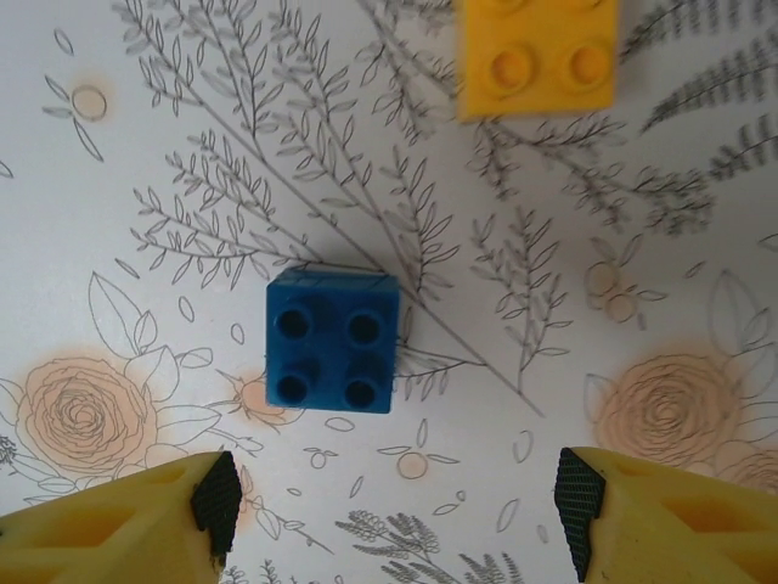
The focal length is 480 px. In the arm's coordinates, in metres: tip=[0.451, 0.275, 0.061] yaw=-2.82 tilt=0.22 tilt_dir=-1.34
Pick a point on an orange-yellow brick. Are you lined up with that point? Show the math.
Orange-yellow brick: at (535, 54)
Spot straight below the gripper: (394, 412)
Error right in the image ≈ 0.030 m
Error up in the image ≈ 0.082 m
Image right, in the arm's axes = (cos(yaw), sin(yaw)) = (cos(-2.82), sin(-2.82)) = (-0.949, -0.316)
Image up, in the arm's axes = (-sin(yaw), cos(yaw)) = (0.316, -0.949)
Move = error right × image right + error up × image up = 0.030 × (-0.949, -0.316) + 0.082 × (0.316, -0.949) = (-0.003, -0.087) m
Goal = tip + move = (0.451, 0.275) + (-0.003, -0.087) = (0.448, 0.188) m
Distance to move = √((-0.003)² + (-0.087)²) = 0.087 m
Lined up (within 0.02 m)? 0.087 ≥ 0.02, so no
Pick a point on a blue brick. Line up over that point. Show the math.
Blue brick: at (332, 340)
Spot straight below the gripper: (394, 412)
Error right in the image ≈ -0.015 m
Error up in the image ≈ 0.020 m
Image right, in the arm's axes = (cos(yaw), sin(yaw)) = (cos(-2.82), sin(-2.82)) = (-0.949, -0.316)
Image up, in the arm's axes = (-sin(yaw), cos(yaw)) = (0.316, -0.949)
Move = error right × image right + error up × image up = -0.015 × (-0.949, -0.316) + 0.020 × (0.316, -0.949) = (0.021, -0.014) m
Goal = tip + move = (0.451, 0.275) + (0.021, -0.014) = (0.472, 0.261) m
Distance to move = √(0.021² + (-0.014)²) = 0.025 m
Lined up before the move (within 0.02 m)? 0.025 ≥ 0.02, so no
